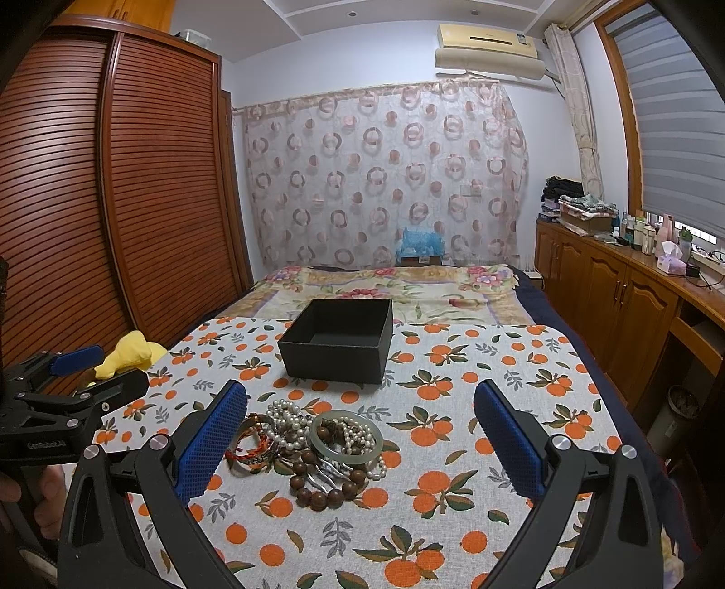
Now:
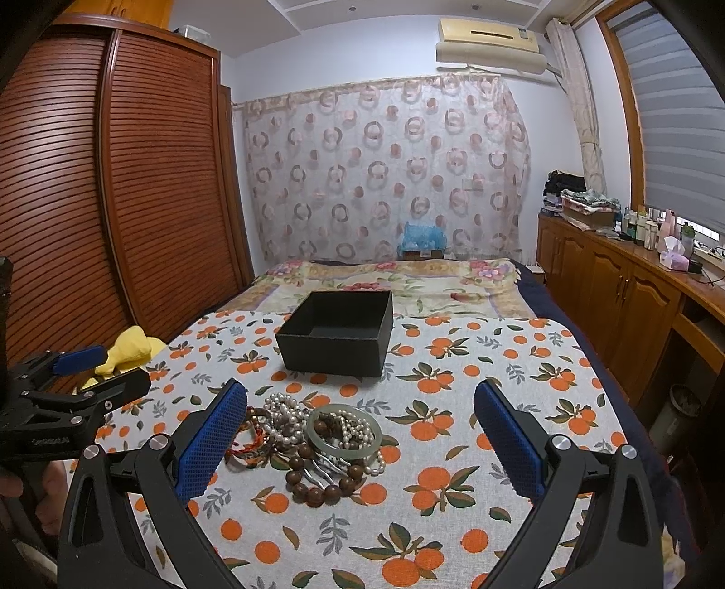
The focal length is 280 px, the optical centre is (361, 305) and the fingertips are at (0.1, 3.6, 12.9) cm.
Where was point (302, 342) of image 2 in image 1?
[303, 350]
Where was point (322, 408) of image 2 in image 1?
[324, 415]
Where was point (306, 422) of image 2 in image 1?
[309, 428]
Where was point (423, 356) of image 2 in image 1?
[422, 363]
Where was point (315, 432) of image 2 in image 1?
[318, 437]
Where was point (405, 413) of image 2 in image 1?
[406, 419]
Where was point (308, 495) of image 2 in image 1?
[312, 499]
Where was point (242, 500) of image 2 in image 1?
[246, 504]
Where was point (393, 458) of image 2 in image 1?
[395, 463]
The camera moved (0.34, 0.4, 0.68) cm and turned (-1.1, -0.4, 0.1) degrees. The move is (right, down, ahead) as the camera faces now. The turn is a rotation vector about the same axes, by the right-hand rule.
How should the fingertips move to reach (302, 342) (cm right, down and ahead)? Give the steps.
Match in image 1: (303, 350)
Lens distortion: small
With the camera's turn undone = (303, 350) rotated by (1.1, 0.4, -0.1) degrees = (305, 345)
Shift in x = 305 − 302 = 3 px, too small to triangulate
Depth by eye ≈ 32.4 cm
Right of the camera ≈ -7.0 cm
Down from the camera ≈ 4.4 cm
Offset = (right, down, depth) − fingertips = (-7.0, 4.4, 32.4) − (0.1, 3.6, 12.9) = (-7.1, 0.8, 19.5) cm
Is that point where the fingertips would close? no
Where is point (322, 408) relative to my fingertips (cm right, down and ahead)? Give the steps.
Match in image 1: (324, 415)
Lens distortion: small
With the camera's turn undone = (324, 415) rotated by (1.1, 0.4, -0.1) degrees = (326, 409)
Shift in x = 326 − 322 = 4 px, too small to triangulate
Depth by eye ≈ 25.9 cm
Right of the camera ≈ -3.8 cm
Down from the camera ≈ 10.1 cm
Offset = (right, down, depth) − fingertips = (-3.8, 10.1, 25.9) − (0.1, 3.6, 12.9) = (-3.9, 6.5, 13.0) cm
Is that point where the fingertips would close? no
